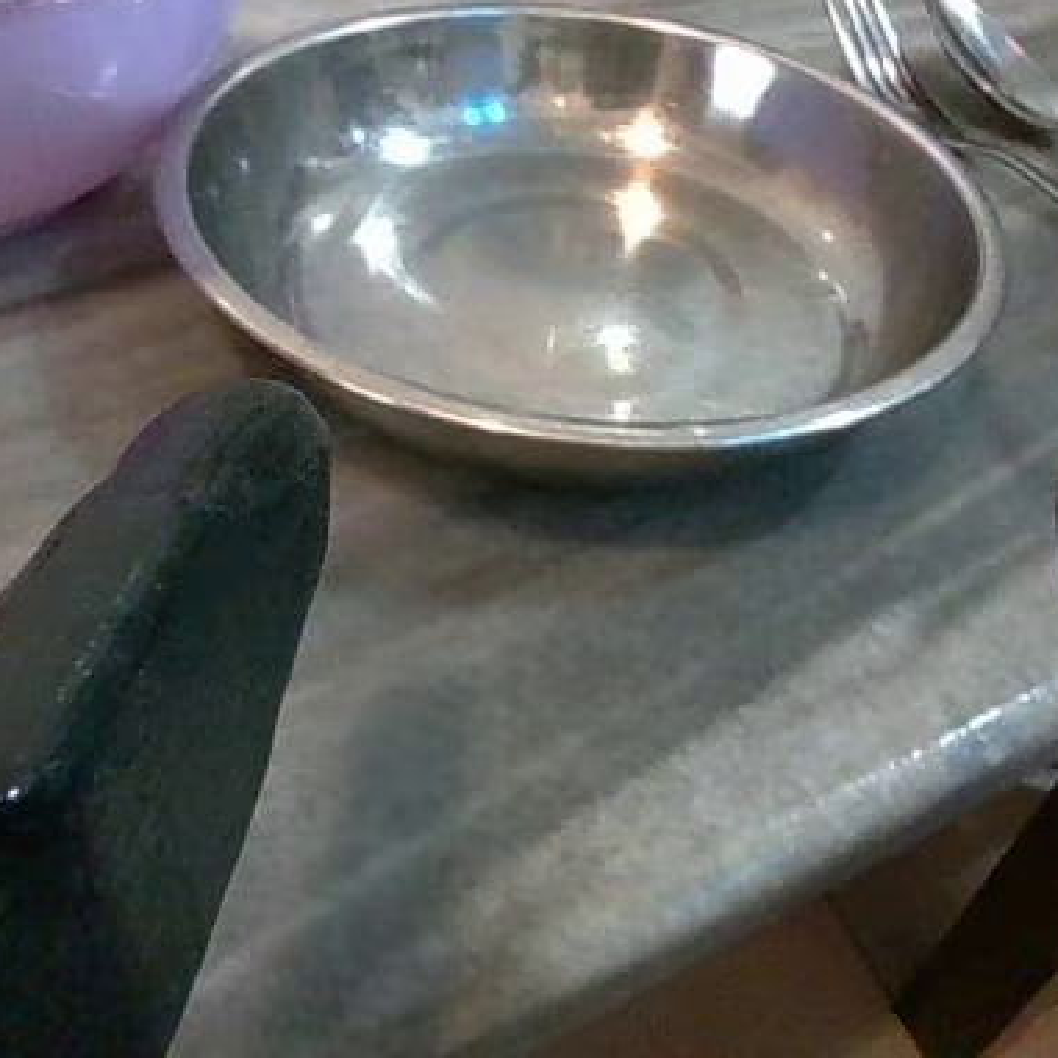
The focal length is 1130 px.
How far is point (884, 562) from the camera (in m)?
0.190
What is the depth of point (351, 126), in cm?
23.9
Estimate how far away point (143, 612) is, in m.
0.065
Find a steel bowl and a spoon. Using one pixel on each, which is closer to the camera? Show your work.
Steel bowl: at (565, 240), depth ≈ 24.0 cm
Spoon: at (978, 45), depth ≈ 34.7 cm
Depths: 24.0 < 34.7
Closer to the camera: steel bowl
